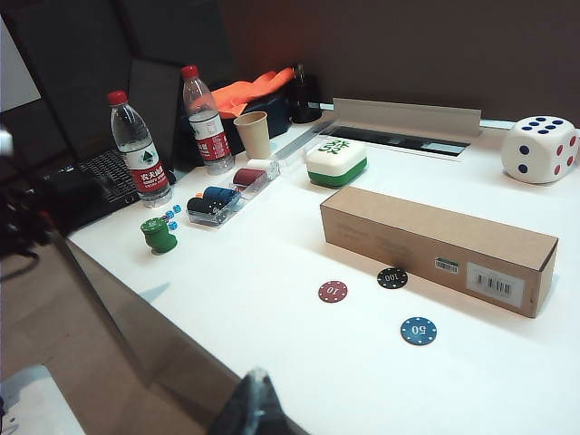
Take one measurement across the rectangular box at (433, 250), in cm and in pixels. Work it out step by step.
Actual size ≈ 8.8 cm
Opposite edges: (427, 278), (444, 210)
Size in the image = √((444 - 427)² + (278 - 210)²) = 70 px
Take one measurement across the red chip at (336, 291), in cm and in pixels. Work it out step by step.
Actual size ≈ 3.8 cm
Opposite edges: (318, 291), (347, 291)
Size in the image = 347 - 318 = 29 px
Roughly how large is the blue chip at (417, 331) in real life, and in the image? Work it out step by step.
Actual size ≈ 3.8 cm
Opposite edges: (401, 331), (436, 331)
Size in the image = 436 - 401 = 35 px
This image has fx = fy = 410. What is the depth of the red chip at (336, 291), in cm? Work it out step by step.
Depth = focal length × actual size / size in the image = 410 × 3.8 / 29 = 53.7 cm
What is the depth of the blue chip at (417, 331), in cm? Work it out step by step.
Depth = focal length × actual size / size in the image = 410 × 3.8 / 35 = 44.5 cm
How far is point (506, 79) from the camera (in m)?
0.763
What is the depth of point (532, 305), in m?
0.437
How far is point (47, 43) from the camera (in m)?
2.530
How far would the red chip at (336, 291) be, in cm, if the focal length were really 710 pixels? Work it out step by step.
Depth = focal length × actual size / size in the image = 710 × 3.8 / 29 = 93.0 cm
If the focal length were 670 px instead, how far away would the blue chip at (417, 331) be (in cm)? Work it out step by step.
Depth = focal length × actual size / size in the image = 670 × 3.8 / 35 = 72.7 cm
